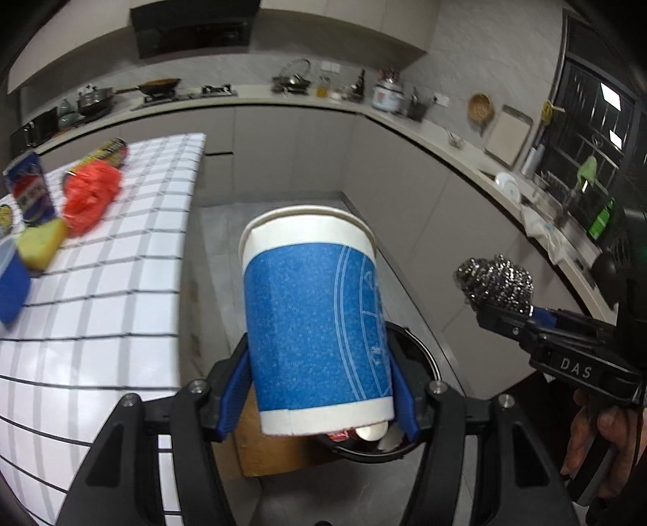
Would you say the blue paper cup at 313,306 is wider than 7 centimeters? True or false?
false
